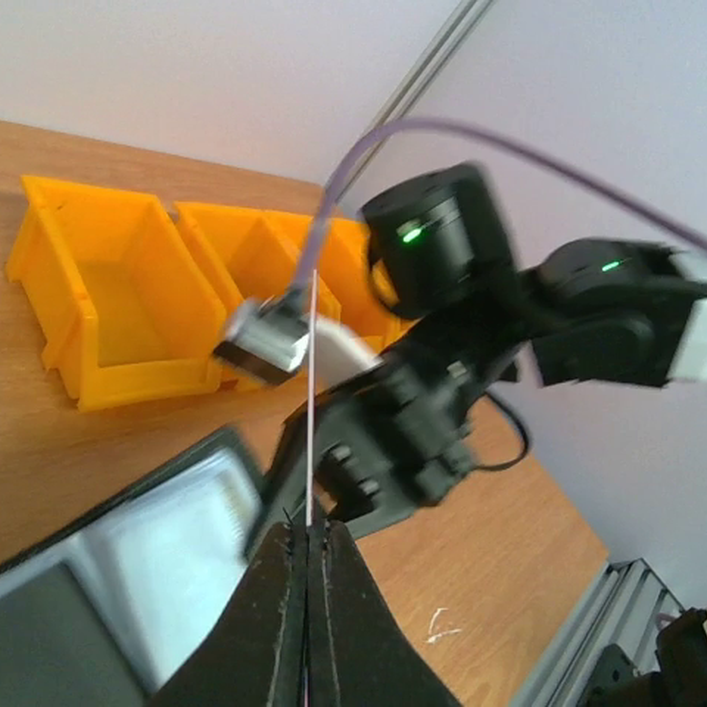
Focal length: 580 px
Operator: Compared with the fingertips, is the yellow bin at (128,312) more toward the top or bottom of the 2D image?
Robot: top
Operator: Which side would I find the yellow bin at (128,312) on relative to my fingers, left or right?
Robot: left
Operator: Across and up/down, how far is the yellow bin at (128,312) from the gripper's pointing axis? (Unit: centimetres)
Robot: 16.0 to the left and 12.0 down
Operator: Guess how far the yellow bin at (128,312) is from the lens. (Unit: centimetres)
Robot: 50.6
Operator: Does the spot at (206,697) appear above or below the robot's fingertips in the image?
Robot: below
